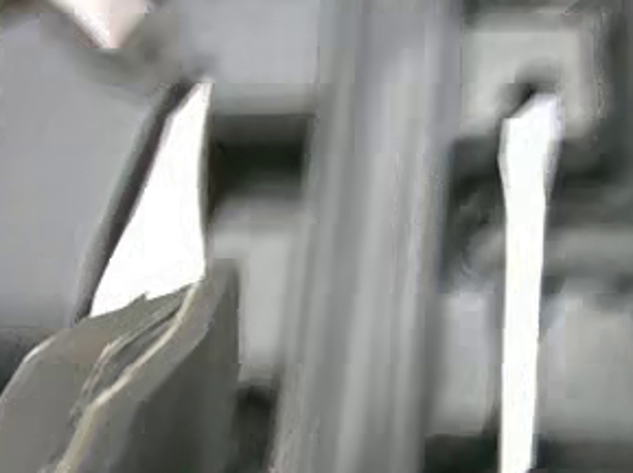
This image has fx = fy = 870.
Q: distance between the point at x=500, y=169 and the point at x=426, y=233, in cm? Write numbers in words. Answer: two centimetres
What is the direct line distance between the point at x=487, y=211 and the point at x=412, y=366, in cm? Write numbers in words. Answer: four centimetres
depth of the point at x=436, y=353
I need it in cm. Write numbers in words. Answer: sixteen centimetres
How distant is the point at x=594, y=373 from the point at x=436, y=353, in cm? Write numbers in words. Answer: three centimetres
